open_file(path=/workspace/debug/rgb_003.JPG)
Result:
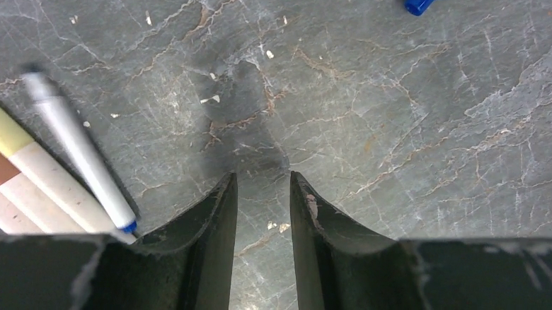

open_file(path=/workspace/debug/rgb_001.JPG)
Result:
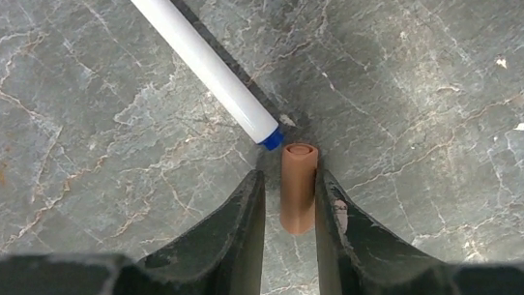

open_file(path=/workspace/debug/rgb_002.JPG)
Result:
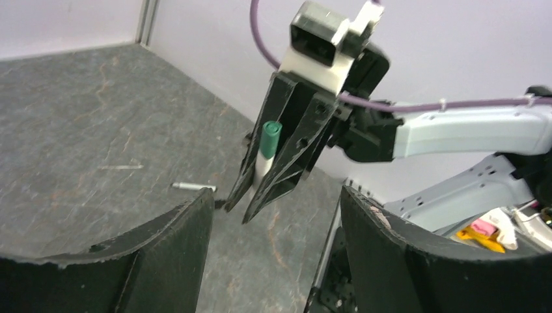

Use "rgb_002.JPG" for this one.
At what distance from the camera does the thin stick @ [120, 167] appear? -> Approximately 47.9 cm
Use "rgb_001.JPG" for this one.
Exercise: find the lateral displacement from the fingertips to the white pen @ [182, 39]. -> 3.3 cm to the left
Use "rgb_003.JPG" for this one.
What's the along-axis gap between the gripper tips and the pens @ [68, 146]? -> Approximately 0.7 cm
